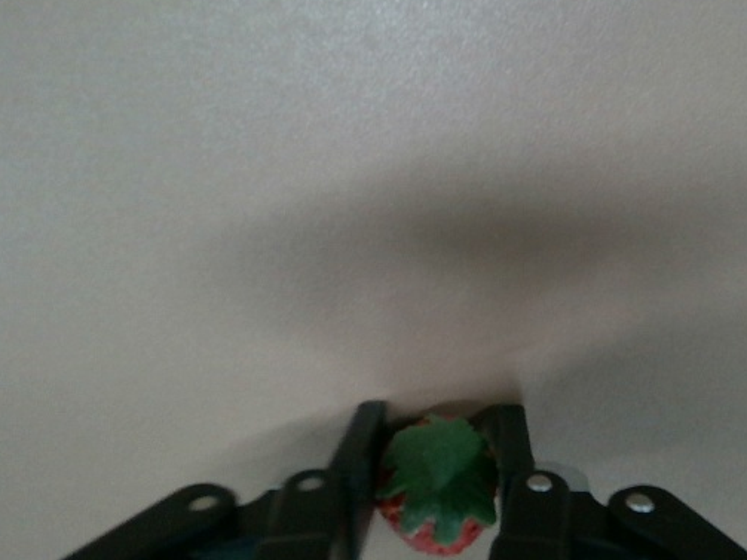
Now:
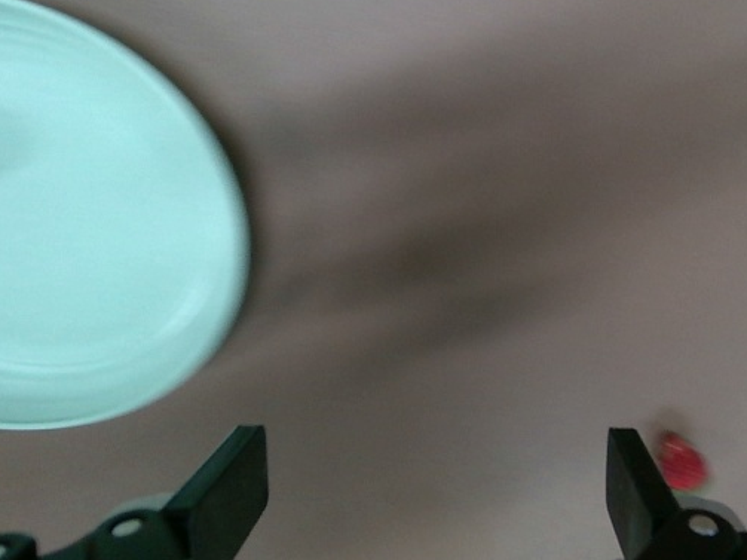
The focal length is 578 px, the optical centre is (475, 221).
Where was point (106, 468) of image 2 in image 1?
out of view
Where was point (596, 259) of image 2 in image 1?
[332, 208]
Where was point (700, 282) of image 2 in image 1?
[591, 267]
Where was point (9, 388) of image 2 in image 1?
out of view
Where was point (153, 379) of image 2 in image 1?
out of view
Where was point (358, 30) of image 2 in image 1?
out of view
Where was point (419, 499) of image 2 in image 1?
out of view
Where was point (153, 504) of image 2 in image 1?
on the gripper
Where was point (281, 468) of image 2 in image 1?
out of view
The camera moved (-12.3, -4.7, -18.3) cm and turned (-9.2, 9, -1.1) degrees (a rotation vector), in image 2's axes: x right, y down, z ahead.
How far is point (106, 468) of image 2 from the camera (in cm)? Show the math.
Same point in image 1: out of view, so can't triangulate
Depth ≈ 31.8 cm
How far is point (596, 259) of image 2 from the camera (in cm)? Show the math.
Same point in image 1: (332, 208)
Lens distortion: small
Corrected for the turn = (332, 208) rotated by (9.2, -9, 1.1) degrees = (228, 107)
Disparity in x = 228 − 596 = -368 px
Pixels from centre = 228 − 475 = -247 px
Depth = (focal length × move right − pixels from centre × move ahead) / disparity = (578 × (-12.3) − (-247) × (-18.3)) / (-368) = (-7109.4 − 4520.1) / (-368) = -11629.5 / (-368) = 31.6 cm
